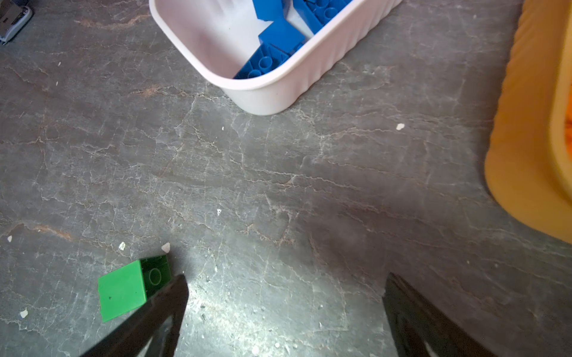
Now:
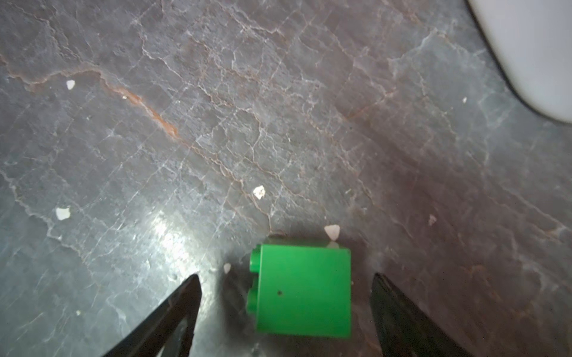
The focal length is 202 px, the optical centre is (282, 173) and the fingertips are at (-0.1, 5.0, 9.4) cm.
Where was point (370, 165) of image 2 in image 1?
[178, 197]
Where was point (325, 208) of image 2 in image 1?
[159, 236]
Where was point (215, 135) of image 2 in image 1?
[91, 225]
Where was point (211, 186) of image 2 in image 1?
[96, 256]
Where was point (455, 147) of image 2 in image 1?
[223, 160]
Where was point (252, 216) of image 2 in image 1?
[121, 262]
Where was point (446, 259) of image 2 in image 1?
[232, 230]
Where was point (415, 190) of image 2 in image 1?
[206, 198]
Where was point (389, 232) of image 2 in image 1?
[197, 231]
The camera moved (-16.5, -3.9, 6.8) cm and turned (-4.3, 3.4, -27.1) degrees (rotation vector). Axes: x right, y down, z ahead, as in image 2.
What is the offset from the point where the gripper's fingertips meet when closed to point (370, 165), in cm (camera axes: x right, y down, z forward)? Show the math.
Match in image 1: (178, 197)
Lens distortion: small
With the camera's turn undone = (178, 197) rotated by (4.3, -3.4, 27.1) degrees = (166, 128)
Parallax in x = 166 - 370 = -204 px
Pixels from centre = 166 - 282 = -116 px
Depth = (focal length · move right - pixels from centre · move ahead) / parallax = (202 · (-16.5) - (-116) · 6.8) / (-204) = (-3333 - (-788.8)) / (-204) = -2544.2 / (-204) = 12.5 cm
Right of the camera = (x - centre x) · depth / focal length = (370 - 282) · 12.5 / 202 = 5.4 cm
Down from the camera = (y - centre y) · depth / focal length = (165 - 173) · 12.5 / 202 = -0.5 cm
Offset = (right, down, depth) - fingertips = (5.4, -0.5, 12.5) - (-0.1, 5.0, 9.4) = (5.5, -5.5, 3.1) cm
Between the fingers? no
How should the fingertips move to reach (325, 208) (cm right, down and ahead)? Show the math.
Match in image 1: (159, 236)
Lens distortion: small
With the camera's turn undone = (159, 236) rotated by (4.3, -3.4, 27.1) degrees = (131, 155)
Parallax in x = 131 - 325 = -194 px
Pixels from centre = 131 - 282 = -151 px
Depth = (focal length · move right - pixels from centre · move ahead) / parallax = (202 · (-16.5) - (-151) · 6.8) / (-194) = (-3333 - (-1026.8)) / (-194) = -2306.2 / (-194) = 11.9 cm
Right of the camera = (x - centre x) · depth / focal length = (325 - 282) · 11.9 / 202 = 2.5 cm
Down from the camera = (y - centre y) · depth / focal length = (208 - 173) · 11.9 / 202 = 2.1 cm
Offset = (right, down, depth) - fingertips = (2.5, 2.1, 11.9) - (-0.1, 5.0, 9.4) = (2.6, -2.9, 2.5) cm
Between the fingers? no
